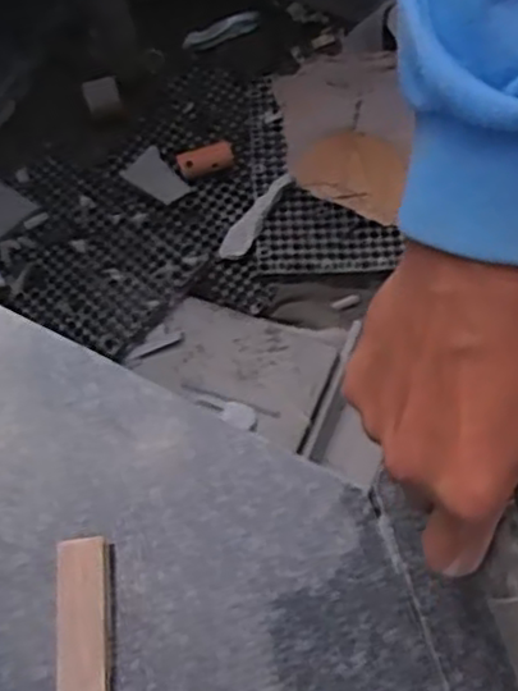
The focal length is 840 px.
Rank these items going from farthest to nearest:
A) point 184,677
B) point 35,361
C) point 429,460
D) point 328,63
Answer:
point 328,63
point 35,361
point 184,677
point 429,460

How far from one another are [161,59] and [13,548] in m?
1.696

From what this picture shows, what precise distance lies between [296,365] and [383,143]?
1.689 feet

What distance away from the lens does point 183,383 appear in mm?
1568

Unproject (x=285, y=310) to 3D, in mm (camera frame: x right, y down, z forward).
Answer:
(55, -72, 1659)

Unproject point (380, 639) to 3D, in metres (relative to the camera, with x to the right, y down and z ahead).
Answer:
(0.057, 0.134, 0.396)

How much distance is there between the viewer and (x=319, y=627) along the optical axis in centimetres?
39.9

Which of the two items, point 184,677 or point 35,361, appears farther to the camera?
point 35,361

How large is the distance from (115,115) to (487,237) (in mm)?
1745

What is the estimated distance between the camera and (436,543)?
0.316 m

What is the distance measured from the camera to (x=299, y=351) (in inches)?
62.19

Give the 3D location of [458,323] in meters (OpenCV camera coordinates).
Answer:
(0.069, -0.008, 0.284)

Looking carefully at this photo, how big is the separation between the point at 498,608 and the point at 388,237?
1.416 metres

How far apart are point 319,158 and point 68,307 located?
59.5 cm

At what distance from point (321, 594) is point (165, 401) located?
0.123 metres

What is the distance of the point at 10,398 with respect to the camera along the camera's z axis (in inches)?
17.75

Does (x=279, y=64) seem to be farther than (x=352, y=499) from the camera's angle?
Yes

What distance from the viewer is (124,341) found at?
1.611 metres

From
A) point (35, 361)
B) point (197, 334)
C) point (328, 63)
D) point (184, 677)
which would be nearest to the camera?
point (184, 677)

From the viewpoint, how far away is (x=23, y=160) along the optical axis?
1.842 m

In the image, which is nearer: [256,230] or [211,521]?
[211,521]

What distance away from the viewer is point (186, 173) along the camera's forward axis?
5.852ft

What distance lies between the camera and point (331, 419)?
1.574m
